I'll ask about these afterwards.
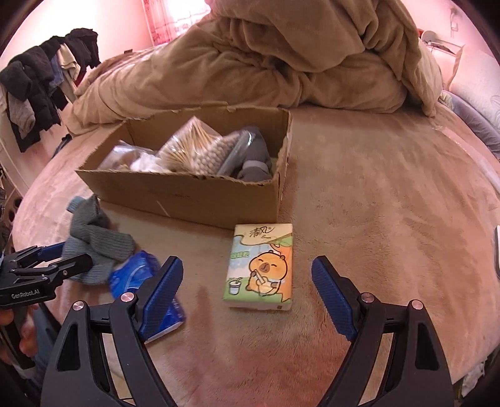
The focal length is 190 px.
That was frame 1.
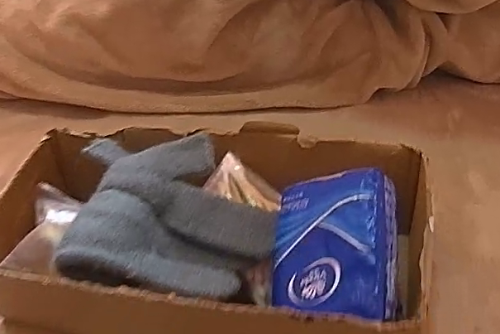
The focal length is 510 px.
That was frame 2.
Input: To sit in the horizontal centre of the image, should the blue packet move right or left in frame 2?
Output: Left.
